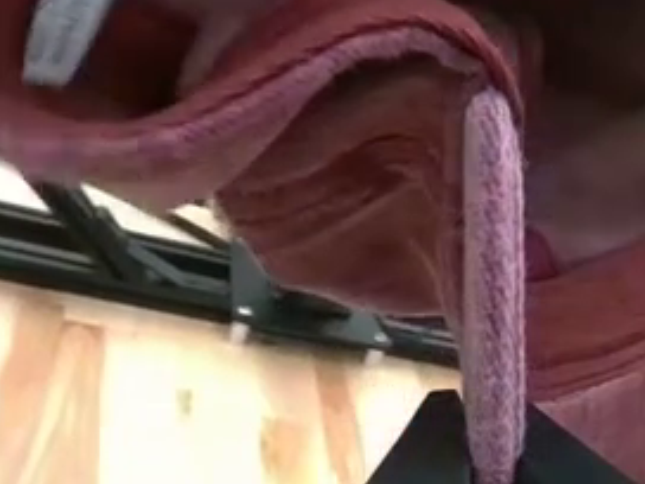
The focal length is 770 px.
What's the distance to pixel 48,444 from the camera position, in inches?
Around 17.2 in.
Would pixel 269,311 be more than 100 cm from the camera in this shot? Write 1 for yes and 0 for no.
0
